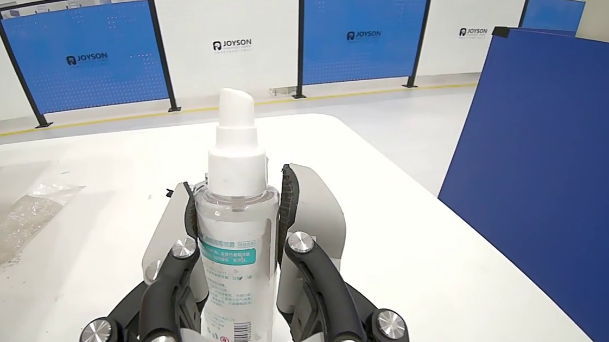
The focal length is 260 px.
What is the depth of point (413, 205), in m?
0.253
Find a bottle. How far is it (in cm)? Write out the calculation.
Pixel: (238, 204)
Endpoints: (197, 218), (277, 221)
Size in pixels = √((277 − 197)² + (221 − 218)²) = 80 px
Physical size ≈ 3.3 cm
Distance = focal length × physical size / size in pixels = 260 × 3.3 / 80 = 10.7 cm
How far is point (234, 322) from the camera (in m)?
0.117
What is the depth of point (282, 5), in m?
2.511
